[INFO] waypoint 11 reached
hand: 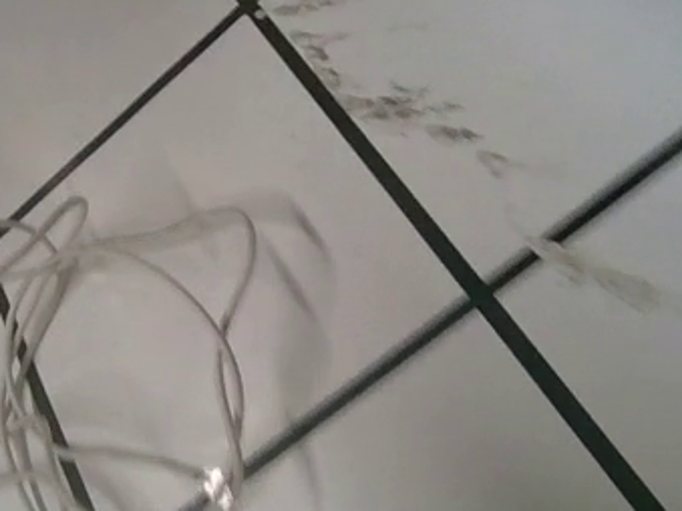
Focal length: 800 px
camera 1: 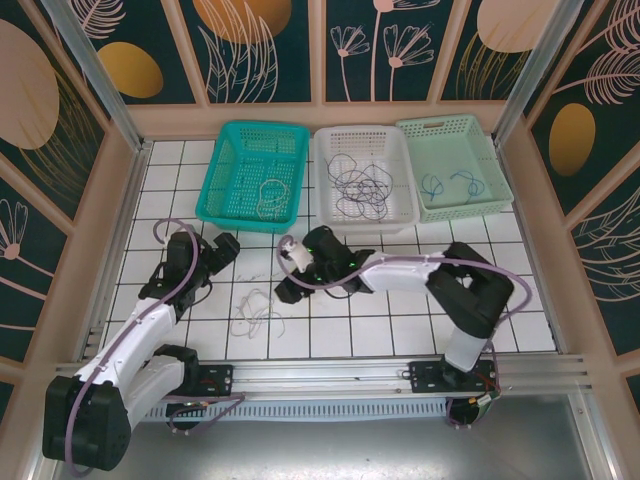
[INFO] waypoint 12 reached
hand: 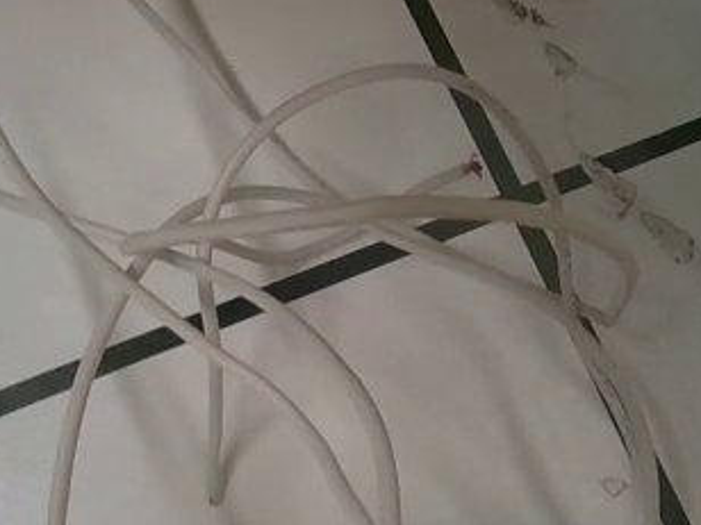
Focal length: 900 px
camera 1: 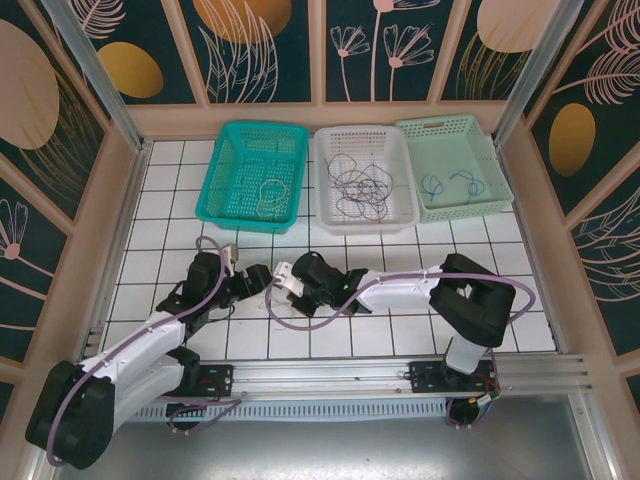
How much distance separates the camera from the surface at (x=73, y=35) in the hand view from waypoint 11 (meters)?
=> around 0.227 m
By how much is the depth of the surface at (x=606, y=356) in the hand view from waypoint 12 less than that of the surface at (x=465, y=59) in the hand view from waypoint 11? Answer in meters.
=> 0.035 m
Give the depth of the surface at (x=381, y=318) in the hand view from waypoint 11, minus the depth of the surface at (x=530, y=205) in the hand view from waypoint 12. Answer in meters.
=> 0.027 m
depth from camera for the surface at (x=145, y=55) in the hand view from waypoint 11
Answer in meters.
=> around 0.213 m
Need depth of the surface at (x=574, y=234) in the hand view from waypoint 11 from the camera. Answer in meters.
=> around 0.154 m
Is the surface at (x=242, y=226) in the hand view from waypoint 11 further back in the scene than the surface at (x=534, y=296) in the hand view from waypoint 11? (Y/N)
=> Y
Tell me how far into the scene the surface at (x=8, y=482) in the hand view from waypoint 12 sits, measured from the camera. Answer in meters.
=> around 0.132 m
